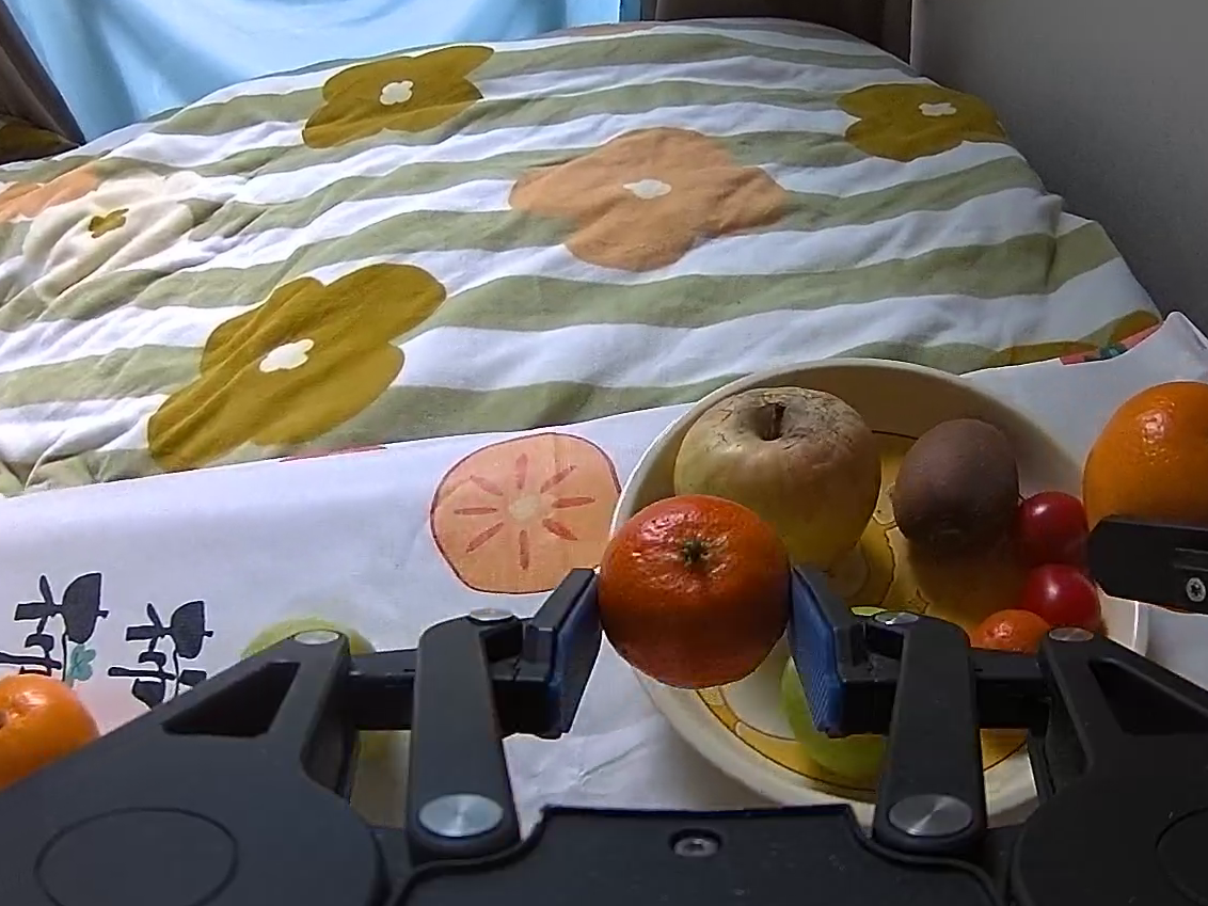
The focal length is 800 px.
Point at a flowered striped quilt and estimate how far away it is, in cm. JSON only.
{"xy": [593, 222], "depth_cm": 78.5}
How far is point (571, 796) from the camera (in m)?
0.238
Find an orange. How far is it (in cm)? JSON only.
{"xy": [695, 607], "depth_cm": 13.1}
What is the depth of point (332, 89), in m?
1.023
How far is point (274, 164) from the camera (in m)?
0.915
